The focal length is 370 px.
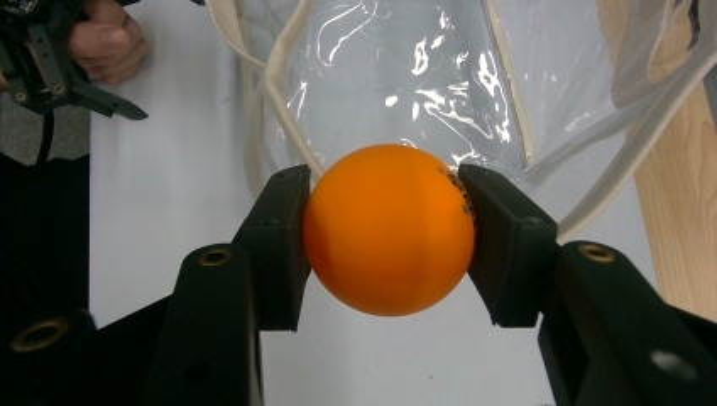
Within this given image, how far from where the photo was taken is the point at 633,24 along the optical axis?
0.35 m

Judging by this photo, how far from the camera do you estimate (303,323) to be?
1.040 ft

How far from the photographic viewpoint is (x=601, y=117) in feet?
1.10

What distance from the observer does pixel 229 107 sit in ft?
1.14

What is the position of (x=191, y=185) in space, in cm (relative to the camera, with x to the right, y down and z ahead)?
(-15.3, -1.6, 33.7)

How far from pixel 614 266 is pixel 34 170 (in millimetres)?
633

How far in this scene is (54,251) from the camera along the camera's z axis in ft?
1.40

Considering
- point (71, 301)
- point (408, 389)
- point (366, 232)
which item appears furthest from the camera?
point (71, 301)

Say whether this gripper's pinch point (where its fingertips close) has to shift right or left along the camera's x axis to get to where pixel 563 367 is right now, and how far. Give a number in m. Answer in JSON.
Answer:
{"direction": "right", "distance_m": 0.030}

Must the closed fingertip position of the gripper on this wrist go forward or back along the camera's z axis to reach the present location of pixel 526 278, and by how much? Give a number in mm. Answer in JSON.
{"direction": "back", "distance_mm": 33}

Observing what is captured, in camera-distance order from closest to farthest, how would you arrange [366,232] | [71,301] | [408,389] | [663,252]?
[366,232], [408,389], [663,252], [71,301]

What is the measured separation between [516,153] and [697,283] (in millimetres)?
196

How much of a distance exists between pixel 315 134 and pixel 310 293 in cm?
14.5

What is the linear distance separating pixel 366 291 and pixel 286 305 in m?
0.02

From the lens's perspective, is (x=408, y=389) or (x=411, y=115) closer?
(x=408, y=389)

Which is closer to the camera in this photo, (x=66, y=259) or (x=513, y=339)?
(x=513, y=339)

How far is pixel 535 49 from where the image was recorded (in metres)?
0.35

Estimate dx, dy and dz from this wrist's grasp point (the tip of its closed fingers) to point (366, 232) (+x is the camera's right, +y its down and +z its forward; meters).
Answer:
(-0.007, 0.000, -0.029)

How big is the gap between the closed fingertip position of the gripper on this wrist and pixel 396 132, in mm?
241

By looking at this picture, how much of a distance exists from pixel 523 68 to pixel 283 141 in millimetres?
236

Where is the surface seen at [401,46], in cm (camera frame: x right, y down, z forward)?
(4.2, -15.0, 35.3)

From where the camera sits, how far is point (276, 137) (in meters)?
0.35

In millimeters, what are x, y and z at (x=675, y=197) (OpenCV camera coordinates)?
(295, -5, 339)

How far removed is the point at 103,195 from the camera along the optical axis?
33.8 centimetres

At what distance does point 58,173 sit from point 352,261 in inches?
21.14

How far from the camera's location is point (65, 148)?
1048 mm

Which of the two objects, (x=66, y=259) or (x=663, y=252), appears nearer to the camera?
(x=663, y=252)
